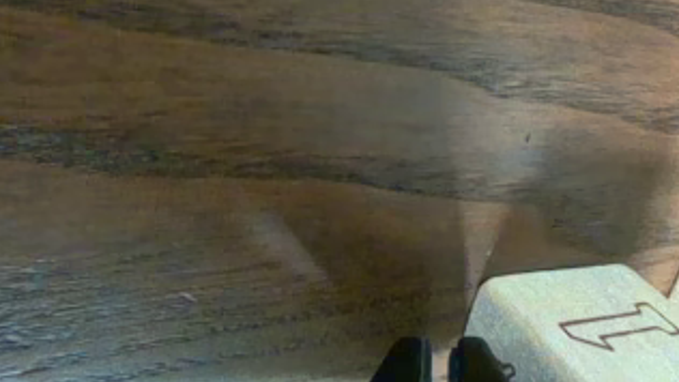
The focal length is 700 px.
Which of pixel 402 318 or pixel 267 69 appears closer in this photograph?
pixel 267 69

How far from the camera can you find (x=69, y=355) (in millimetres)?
81

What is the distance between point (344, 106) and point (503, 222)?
0.03 meters

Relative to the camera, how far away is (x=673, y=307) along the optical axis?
0.325ft

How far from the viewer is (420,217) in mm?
90

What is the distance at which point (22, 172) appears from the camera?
69mm

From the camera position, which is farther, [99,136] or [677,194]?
[677,194]

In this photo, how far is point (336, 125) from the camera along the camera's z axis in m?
0.08

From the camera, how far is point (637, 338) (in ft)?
0.30

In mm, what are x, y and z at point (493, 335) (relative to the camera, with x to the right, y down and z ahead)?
(21, 20, 96)

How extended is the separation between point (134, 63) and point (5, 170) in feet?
0.05

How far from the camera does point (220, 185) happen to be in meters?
0.08

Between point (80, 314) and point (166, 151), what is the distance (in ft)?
0.07

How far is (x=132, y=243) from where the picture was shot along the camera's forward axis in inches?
3.02

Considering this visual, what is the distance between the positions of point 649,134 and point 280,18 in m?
0.06

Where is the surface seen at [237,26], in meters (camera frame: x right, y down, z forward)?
(-0.010, -0.016, 0.069)

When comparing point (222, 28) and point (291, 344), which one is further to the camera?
point (291, 344)

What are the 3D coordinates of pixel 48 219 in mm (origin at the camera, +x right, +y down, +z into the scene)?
(-28, 3, 72)

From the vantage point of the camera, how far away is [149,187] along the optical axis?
7.4cm

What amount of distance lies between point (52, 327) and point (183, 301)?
0.043 feet
